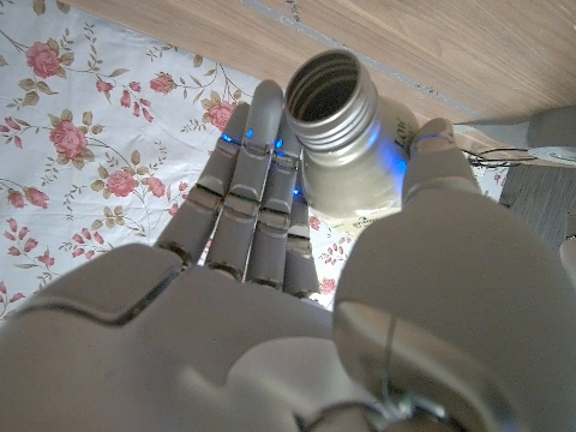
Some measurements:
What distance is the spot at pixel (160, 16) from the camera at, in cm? Roughly 38.6 cm.
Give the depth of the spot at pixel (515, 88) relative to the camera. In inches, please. Roughly 14.0 in.
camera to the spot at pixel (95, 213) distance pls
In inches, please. Roughly 20.7 in.
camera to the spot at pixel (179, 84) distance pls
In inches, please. Roughly 20.9 in.
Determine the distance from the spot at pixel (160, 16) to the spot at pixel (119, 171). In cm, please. Roughly 27.5 cm.
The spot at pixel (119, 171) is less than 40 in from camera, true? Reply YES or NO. YES.
